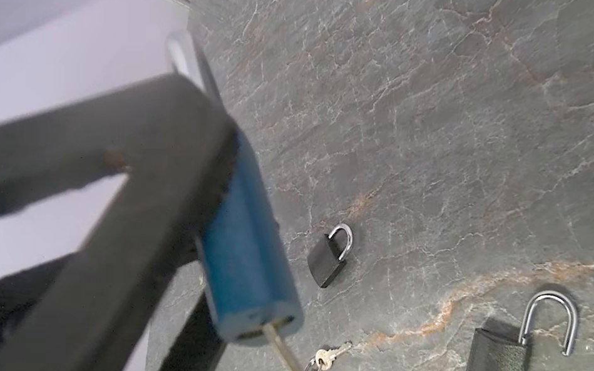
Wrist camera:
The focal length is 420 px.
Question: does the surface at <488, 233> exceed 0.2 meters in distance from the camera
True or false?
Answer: True.

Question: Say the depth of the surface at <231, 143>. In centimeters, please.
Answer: 7.1

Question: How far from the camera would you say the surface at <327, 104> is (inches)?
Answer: 15.7

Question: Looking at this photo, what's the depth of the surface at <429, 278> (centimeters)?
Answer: 26.6

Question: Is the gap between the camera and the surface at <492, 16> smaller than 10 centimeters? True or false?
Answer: False.

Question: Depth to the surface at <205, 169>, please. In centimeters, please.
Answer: 6.7

